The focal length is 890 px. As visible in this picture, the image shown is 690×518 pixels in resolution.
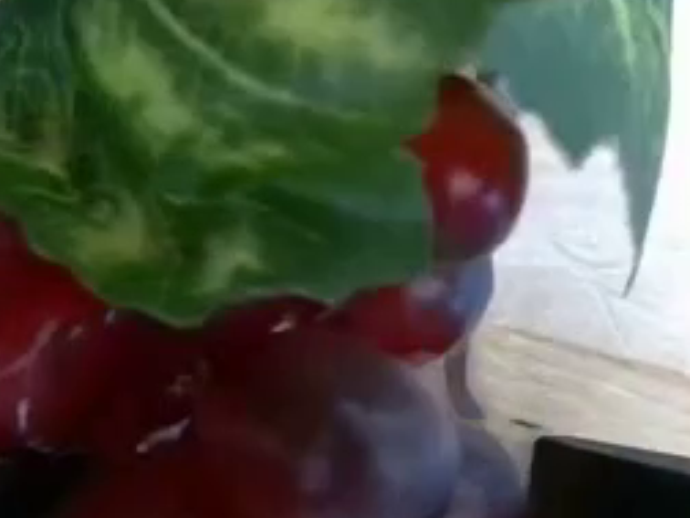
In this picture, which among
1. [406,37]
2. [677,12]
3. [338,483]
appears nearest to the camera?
[406,37]

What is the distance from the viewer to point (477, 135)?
82 millimetres

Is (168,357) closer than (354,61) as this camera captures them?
No

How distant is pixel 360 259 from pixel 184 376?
3.1 centimetres

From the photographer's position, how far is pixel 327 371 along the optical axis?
3.06 inches

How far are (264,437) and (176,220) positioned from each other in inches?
0.95

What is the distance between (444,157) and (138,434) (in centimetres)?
3.9

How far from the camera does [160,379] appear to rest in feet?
0.277

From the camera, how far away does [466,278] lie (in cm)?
9.0

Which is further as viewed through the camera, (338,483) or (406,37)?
(338,483)

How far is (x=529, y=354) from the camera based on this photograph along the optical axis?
0.102m

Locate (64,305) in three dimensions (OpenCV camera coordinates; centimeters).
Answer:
(-2.6, 0.4, 8.0)

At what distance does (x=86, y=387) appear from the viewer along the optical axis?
81 mm

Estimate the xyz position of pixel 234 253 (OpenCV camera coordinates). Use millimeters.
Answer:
(-8, 0, 60)

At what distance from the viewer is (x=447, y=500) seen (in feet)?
0.264

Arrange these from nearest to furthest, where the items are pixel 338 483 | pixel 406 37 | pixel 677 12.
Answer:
pixel 406 37, pixel 338 483, pixel 677 12

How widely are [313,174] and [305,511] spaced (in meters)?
0.031

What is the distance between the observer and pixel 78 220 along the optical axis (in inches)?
2.36

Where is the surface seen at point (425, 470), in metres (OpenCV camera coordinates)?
(0.007, 0.018, 0.077)

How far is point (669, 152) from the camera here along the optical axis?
0.103 metres

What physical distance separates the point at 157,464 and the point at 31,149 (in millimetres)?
34

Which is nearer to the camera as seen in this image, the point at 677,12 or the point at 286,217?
the point at 286,217
